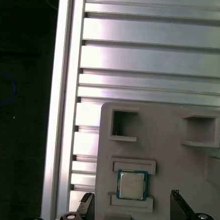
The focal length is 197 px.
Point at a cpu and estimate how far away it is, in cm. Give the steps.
Position in the image: (131, 184)
Edges: (117, 184), (147, 185)
Apparent span = sqrt((147 - 117)**2 + (185 - 184)**2) = 30 px
Real span ~ 3.7 cm
Distance from the camera = focal length * real span / apparent span = 197 * 3.7 / 30 = 24.3 cm
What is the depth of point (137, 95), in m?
0.269
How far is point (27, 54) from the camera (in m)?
1.146
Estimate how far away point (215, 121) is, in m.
0.222
